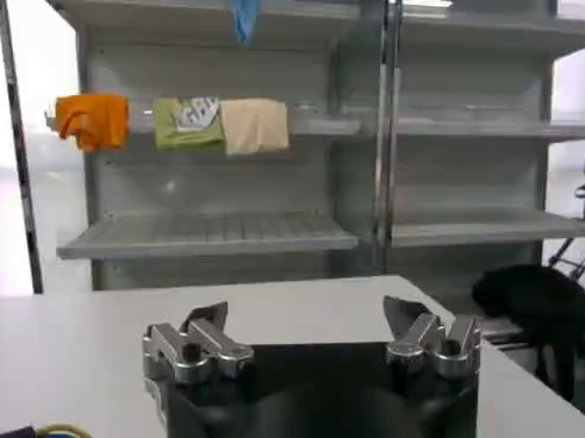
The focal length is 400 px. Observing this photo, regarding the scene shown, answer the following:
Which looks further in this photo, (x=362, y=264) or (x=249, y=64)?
(x=249, y=64)

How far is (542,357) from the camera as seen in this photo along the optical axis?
128.2cm

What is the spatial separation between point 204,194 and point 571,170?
1656 millimetres

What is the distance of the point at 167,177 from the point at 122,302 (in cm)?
97.4

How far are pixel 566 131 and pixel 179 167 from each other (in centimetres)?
141.2

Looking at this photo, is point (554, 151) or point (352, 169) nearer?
point (352, 169)

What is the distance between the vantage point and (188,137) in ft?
3.696

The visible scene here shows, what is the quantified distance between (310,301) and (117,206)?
3.745 feet

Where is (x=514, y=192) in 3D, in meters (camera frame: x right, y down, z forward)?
(0.989, -0.119, 1.738)

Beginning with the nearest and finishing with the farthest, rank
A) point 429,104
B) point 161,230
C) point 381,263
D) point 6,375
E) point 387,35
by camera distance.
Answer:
point 6,375
point 387,35
point 381,263
point 161,230
point 429,104

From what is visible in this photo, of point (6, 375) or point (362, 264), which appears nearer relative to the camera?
point (6, 375)

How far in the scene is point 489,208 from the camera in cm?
172.9

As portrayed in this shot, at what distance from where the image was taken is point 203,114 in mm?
1139

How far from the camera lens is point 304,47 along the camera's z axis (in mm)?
1528

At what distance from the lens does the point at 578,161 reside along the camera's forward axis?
178.8 centimetres

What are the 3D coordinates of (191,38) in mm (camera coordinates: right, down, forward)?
(-364, -648, 1431)

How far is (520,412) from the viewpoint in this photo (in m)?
0.357

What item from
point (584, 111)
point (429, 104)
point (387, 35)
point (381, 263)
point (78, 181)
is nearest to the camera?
point (387, 35)

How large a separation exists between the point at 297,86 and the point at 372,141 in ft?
1.766

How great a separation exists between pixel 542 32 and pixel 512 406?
1.449m

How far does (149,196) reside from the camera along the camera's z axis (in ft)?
4.966

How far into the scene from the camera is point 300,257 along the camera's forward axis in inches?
63.07

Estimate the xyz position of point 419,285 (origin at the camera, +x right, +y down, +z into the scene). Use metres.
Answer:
(0.546, 0.283, 1.676)
